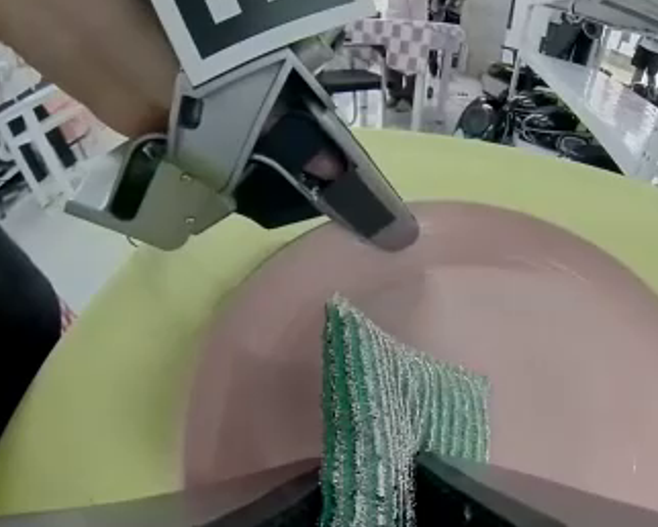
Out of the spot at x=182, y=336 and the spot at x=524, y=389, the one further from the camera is the spot at x=182, y=336.
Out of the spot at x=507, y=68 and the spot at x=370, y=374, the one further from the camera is the spot at x=507, y=68.
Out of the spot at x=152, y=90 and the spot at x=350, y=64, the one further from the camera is the spot at x=350, y=64.
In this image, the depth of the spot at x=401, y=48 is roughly 172.1 centimetres.
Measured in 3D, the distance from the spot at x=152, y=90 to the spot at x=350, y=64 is 219.5 centimetres.
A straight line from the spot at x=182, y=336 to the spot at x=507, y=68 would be 309.6 centimetres long.
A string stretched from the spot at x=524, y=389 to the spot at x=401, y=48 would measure 215.6 centimetres.
